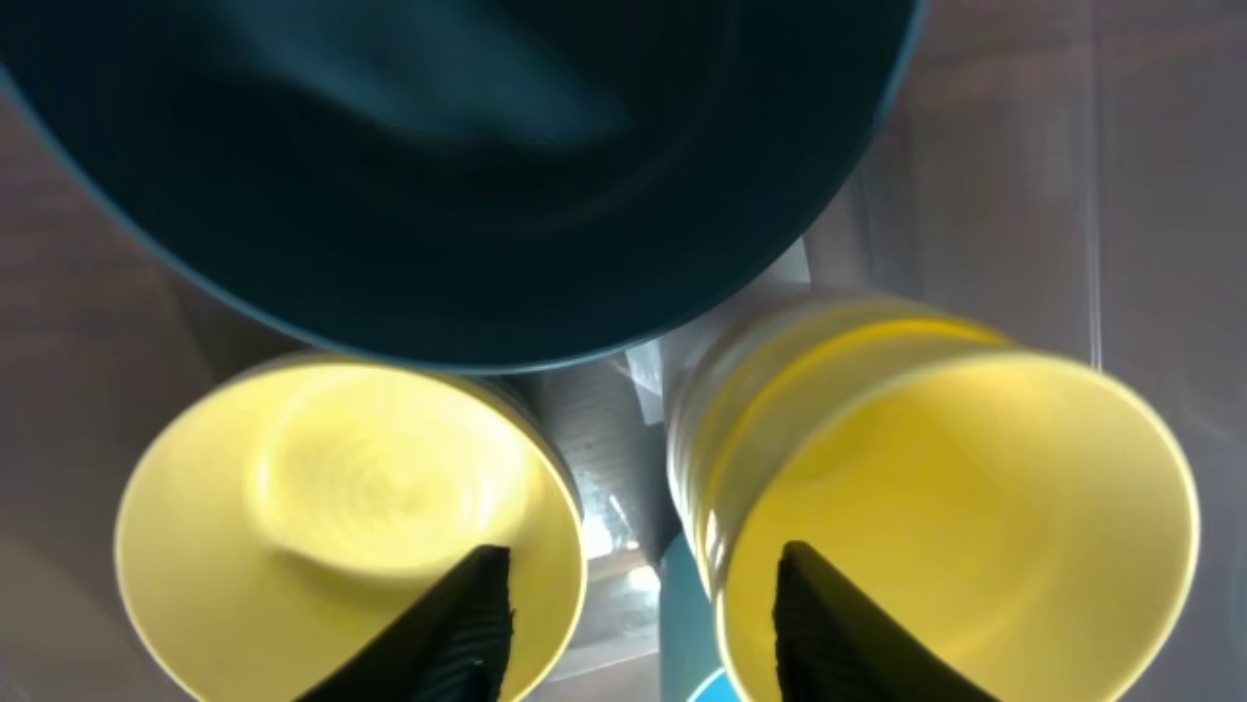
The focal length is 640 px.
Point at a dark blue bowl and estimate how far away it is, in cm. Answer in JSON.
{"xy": [425, 264], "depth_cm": 15.8}
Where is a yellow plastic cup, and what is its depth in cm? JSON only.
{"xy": [322, 486], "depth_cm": 20.7}
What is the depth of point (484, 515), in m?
0.218
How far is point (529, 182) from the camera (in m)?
0.185
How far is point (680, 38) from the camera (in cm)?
17.4
